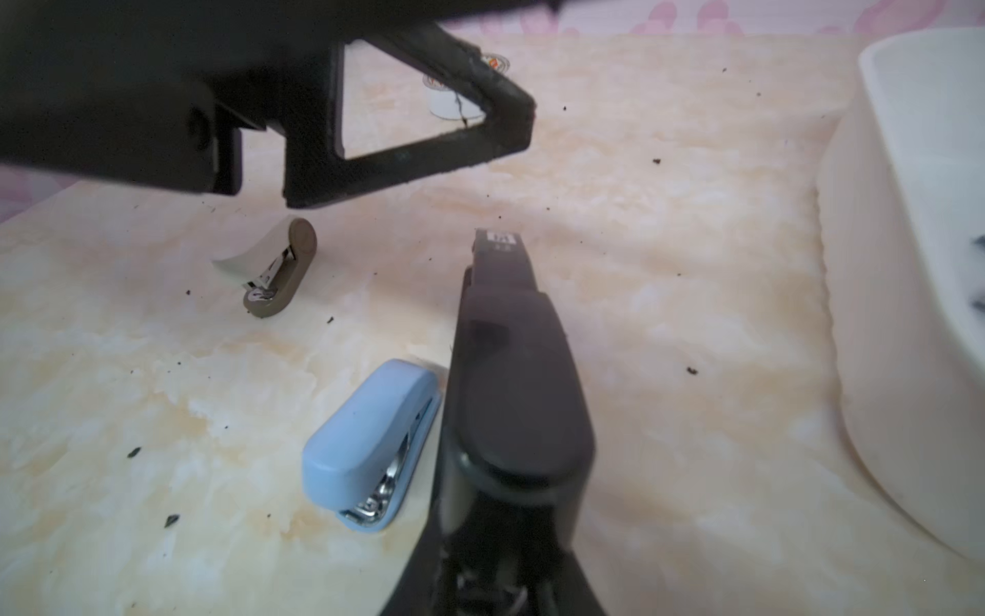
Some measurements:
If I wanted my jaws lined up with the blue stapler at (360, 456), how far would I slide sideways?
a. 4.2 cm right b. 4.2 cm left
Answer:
b
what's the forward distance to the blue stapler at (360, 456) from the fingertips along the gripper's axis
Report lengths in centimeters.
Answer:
2.1 cm
